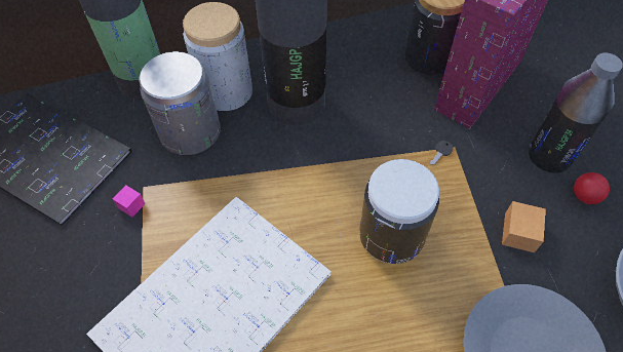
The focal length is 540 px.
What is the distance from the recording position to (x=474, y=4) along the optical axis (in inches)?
25.13

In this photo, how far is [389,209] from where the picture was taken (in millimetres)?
584

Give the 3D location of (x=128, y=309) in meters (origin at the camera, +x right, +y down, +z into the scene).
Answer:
(-0.216, 0.158, 0.639)

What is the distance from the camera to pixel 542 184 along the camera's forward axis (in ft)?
2.43

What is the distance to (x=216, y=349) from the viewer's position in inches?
24.09

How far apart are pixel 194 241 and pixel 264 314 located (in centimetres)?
13.4

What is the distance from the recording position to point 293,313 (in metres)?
0.63

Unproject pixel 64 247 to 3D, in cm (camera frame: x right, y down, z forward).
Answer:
(-31.8, 9.2, 69.6)

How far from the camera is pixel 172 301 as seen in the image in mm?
644

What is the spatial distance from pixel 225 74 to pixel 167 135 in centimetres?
11.5

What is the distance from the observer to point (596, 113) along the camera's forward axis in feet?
2.10

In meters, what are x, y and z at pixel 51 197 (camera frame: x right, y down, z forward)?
(-0.347, 0.029, 0.727)

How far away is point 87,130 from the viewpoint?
0.79 meters

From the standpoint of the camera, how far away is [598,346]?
600 millimetres
